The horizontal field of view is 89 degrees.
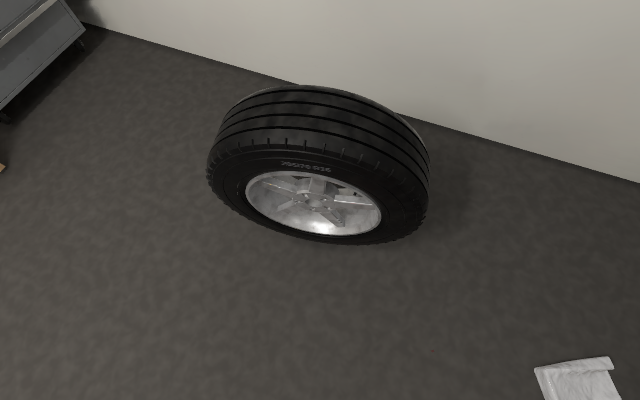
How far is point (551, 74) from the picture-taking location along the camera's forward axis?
1.153 metres

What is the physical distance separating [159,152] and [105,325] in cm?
78.7

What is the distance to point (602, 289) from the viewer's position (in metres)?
1.223

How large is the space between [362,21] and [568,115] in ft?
2.891

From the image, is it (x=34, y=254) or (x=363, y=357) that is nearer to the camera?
(x=363, y=357)

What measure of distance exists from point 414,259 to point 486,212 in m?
0.385

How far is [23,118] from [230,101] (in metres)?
1.091

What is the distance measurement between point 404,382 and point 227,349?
2.084 ft

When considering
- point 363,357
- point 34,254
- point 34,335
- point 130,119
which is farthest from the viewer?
point 130,119

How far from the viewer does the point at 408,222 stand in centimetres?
96.6

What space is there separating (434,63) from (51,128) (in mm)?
1884

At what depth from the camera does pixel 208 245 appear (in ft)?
4.454

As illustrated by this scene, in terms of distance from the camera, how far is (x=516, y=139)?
1.461 m

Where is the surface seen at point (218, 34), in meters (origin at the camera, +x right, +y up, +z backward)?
(-0.515, 0.839, -1.645)

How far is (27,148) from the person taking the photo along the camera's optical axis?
1.616 m

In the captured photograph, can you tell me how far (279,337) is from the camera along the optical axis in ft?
3.907

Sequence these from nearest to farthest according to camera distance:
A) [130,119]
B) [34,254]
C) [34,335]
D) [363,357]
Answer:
[363,357] → [34,335] → [34,254] → [130,119]

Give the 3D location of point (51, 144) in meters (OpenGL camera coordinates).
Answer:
(-1.342, 0.277, -1.622)

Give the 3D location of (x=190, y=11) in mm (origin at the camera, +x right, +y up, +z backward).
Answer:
(-633, 922, -1586)

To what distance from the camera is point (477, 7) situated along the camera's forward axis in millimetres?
1064

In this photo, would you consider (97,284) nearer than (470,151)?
Yes

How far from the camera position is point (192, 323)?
122.3cm

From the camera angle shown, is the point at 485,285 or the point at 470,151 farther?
the point at 470,151
